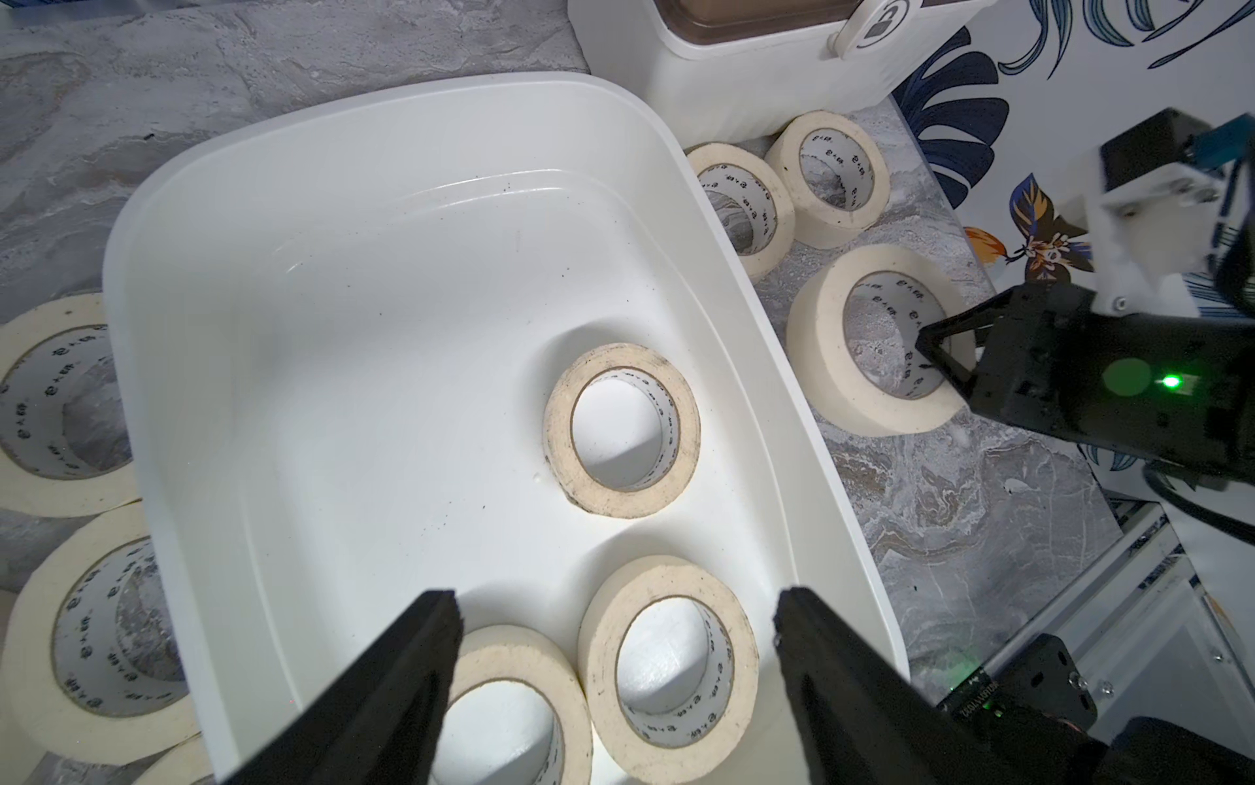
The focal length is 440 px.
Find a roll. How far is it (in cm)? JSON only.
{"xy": [669, 748], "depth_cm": 26.7}
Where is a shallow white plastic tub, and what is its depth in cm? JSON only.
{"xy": [368, 268], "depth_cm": 32.0}
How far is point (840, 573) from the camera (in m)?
0.282
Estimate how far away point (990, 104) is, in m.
0.473
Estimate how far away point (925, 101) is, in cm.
52.8
